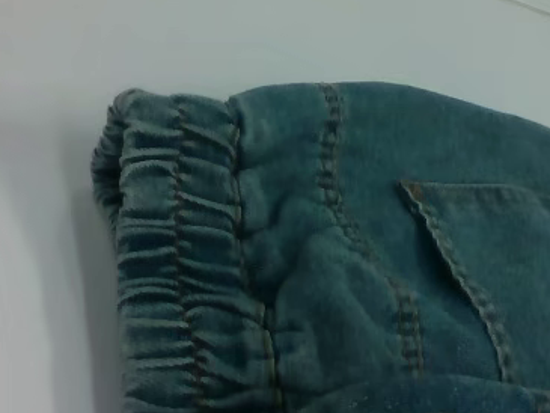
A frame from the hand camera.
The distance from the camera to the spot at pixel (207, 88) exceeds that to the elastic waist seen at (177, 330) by 3.6 inches.
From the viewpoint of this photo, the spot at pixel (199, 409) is 9.7 inches away.
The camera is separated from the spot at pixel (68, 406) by 9.4 inches.
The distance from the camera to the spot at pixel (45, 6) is 13.0 inches.
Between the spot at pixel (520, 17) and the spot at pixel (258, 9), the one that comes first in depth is the spot at pixel (258, 9).
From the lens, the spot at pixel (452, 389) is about 10.3 inches away.
